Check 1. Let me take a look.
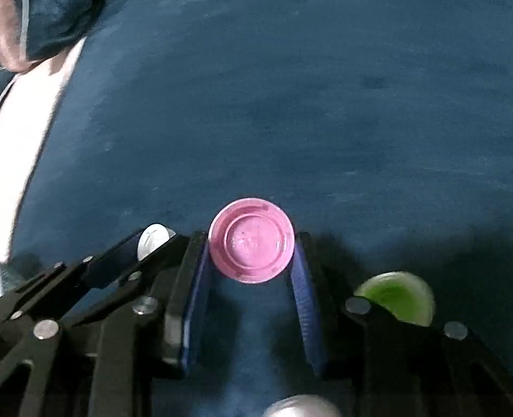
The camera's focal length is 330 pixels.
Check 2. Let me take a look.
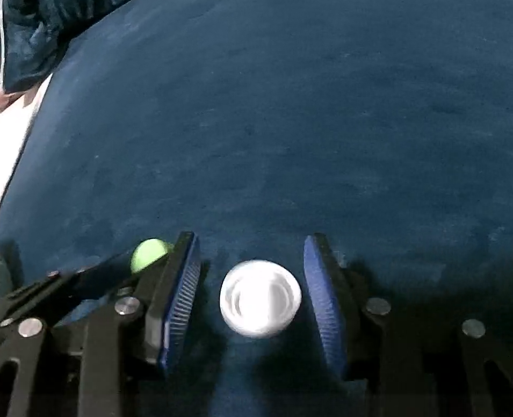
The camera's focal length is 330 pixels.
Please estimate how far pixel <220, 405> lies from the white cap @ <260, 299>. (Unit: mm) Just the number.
70
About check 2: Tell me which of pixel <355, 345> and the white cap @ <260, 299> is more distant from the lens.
white cap @ <260, 299>
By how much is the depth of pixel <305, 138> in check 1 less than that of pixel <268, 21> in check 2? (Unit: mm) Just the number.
69
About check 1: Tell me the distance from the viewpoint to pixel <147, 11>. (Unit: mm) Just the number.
430
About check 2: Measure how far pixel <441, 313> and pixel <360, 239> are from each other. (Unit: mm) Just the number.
59
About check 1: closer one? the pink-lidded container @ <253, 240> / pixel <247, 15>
pink-lidded container @ <253, 240>
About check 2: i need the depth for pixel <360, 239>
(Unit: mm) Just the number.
169
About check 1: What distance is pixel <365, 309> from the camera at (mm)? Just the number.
82
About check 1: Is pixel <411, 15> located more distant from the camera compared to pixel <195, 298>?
Yep.
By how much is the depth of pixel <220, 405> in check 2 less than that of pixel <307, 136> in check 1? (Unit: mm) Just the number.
56
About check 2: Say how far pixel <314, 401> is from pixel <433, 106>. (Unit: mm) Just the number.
177
